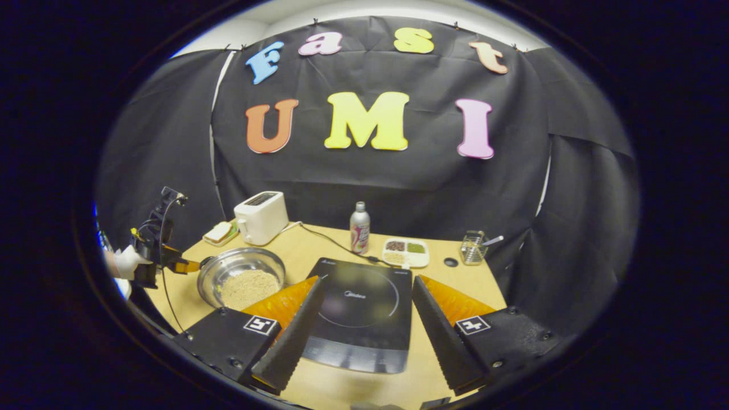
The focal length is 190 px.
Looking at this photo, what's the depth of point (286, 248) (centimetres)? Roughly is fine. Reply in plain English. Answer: The distance between the lens and point (286, 248) is 63 centimetres.
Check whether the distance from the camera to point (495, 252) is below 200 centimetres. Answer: Yes.
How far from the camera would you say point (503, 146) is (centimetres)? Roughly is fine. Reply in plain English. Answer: The z-distance from the camera to point (503, 146) is 59 centimetres.
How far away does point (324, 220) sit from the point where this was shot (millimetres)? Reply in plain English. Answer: Relative to the camera, point (324, 220) sits at a depth of 906 millimetres.
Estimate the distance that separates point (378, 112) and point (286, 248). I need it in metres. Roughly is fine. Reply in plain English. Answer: The real-world distance between point (378, 112) and point (286, 248) is approximately 0.73 metres.
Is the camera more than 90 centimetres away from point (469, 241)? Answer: No.
